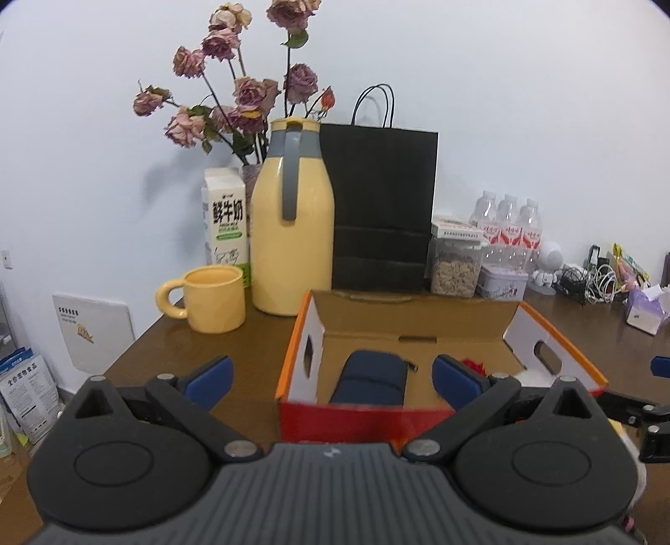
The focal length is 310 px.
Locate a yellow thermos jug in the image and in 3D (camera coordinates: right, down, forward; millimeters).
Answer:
(293, 227), at (-58, -78, 456)

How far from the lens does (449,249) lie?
58.9 centimetres

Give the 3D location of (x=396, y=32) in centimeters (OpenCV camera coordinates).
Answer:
(14.9, -57.4, 54.9)

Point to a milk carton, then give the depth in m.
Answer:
(226, 222), 0.549 m

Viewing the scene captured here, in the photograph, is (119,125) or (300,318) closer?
(300,318)

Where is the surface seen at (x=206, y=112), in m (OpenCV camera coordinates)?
(-0.248, -0.330, 0.517)

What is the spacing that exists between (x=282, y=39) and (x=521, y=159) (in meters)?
0.65

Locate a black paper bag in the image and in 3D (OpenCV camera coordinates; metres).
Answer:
[381, 210], at (0.094, -0.135, 0.589)

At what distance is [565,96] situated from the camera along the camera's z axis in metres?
0.55

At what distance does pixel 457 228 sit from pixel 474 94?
1.165ft

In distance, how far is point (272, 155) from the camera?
0.45m

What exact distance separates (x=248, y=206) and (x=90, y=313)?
0.76m

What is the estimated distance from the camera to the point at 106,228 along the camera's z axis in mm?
740

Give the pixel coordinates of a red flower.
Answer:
(473,367)

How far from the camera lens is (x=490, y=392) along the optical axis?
0.268 ft

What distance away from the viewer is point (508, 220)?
2.165 feet

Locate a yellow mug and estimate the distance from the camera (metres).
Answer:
(210, 300), 0.418 metres

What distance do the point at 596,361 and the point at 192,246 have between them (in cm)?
91.2

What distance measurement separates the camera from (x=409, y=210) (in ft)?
1.91

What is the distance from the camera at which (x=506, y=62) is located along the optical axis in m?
0.55

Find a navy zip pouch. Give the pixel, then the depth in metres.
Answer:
(373, 377), 0.312 metres

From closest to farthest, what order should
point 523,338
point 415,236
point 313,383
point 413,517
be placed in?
point 413,517, point 313,383, point 523,338, point 415,236

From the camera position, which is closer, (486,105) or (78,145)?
(486,105)
